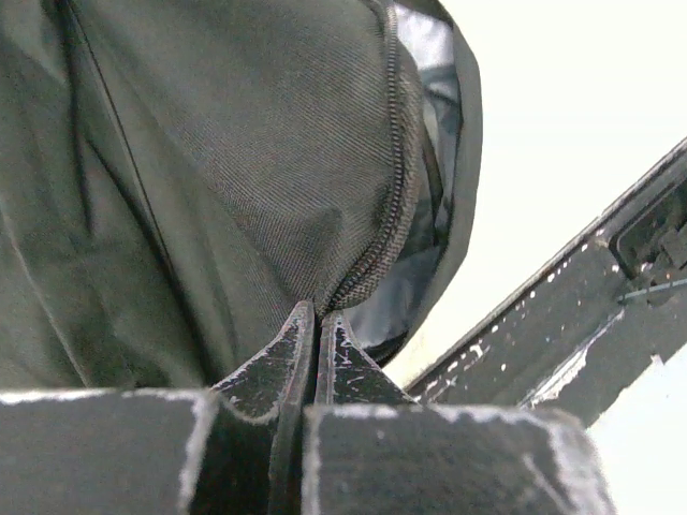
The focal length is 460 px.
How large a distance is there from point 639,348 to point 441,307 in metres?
0.176

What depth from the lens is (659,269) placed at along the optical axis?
0.367 meters

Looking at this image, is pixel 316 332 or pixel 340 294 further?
pixel 340 294

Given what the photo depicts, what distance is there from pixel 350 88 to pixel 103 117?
0.469ft

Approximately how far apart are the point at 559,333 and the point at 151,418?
14.76 inches

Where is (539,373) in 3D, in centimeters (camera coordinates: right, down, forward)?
(15.0, 8.9, 35.3)

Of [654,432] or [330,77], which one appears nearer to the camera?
[330,77]

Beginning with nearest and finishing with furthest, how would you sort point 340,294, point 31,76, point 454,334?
point 340,294
point 31,76
point 454,334

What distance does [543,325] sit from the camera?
0.355 m

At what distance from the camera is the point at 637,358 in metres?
0.371

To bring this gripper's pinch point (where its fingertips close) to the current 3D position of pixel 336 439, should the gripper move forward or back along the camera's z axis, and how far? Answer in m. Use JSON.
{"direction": "back", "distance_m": 0.117}

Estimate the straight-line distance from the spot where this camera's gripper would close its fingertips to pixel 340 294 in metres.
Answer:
0.034

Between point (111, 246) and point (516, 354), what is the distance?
286 mm

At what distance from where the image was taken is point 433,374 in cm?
33.5

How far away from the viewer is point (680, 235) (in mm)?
370

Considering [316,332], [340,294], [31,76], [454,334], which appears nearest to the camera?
[316,332]

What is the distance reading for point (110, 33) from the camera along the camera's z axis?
0.233 m

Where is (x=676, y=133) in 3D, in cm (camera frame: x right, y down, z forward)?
(27.9, -10.4, 38.5)

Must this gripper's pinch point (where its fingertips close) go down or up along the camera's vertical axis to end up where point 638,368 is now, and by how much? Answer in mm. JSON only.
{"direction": "down", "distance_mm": 72}

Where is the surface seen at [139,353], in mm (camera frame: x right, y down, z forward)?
(-106, 50, 238)

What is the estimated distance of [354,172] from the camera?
0.191 meters

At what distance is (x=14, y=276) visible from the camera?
0.259 metres

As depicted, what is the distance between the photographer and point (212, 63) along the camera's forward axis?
0.711 ft

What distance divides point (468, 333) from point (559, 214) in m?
0.119

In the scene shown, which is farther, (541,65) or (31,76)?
(541,65)

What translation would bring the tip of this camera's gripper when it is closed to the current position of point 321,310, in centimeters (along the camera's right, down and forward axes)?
(0.0, -0.3, -1.3)

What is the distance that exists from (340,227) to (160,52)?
12.8 centimetres
